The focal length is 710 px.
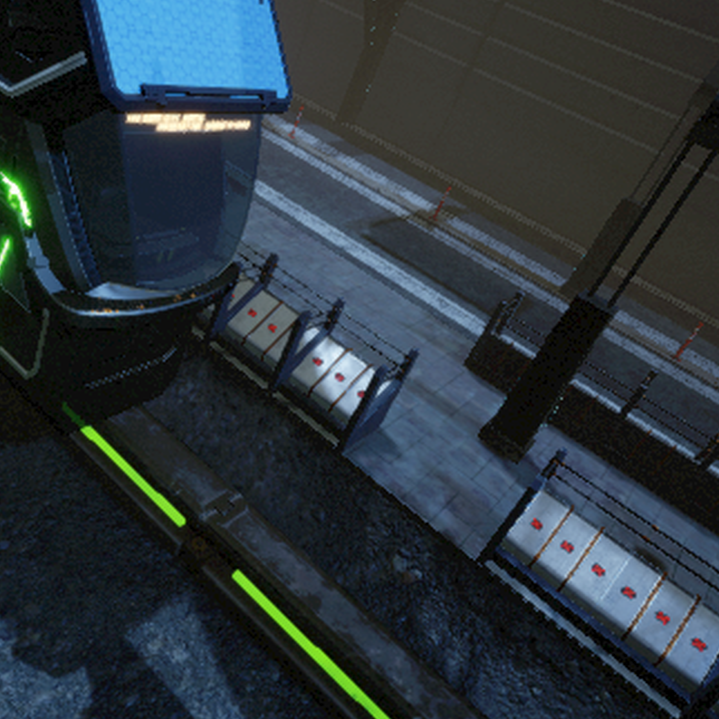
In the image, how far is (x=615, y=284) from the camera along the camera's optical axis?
770 inches

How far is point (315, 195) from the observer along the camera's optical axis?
651 inches

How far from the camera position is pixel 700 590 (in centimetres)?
989

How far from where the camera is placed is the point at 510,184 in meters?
22.1

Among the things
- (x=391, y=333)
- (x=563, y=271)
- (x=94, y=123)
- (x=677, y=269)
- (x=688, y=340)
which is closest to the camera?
(x=94, y=123)

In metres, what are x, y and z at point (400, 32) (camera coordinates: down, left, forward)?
(-10.31, -1.18, 22.33)

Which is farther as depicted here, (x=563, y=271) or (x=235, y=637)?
(x=563, y=271)

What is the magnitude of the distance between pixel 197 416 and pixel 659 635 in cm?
578

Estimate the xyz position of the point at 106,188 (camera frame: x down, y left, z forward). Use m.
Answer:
(-1.85, 2.75, 7.29)

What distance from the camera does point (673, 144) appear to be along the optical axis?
19689 millimetres

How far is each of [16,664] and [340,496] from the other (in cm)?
407

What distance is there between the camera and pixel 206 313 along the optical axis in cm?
996

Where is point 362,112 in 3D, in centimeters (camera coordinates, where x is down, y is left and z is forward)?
(-827, 1, 2369)

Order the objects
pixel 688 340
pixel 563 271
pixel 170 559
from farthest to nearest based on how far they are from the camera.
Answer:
1. pixel 563 271
2. pixel 688 340
3. pixel 170 559

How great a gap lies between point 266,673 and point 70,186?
5.21 m

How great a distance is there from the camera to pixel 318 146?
2004 centimetres

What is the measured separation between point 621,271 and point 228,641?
16681 millimetres

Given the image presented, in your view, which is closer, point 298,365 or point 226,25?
point 226,25

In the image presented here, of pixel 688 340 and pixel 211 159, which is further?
pixel 688 340

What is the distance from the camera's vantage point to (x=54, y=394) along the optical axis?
24.0 ft

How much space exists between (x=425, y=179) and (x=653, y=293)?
679cm

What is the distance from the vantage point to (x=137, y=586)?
753cm

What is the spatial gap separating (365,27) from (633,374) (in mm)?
13219
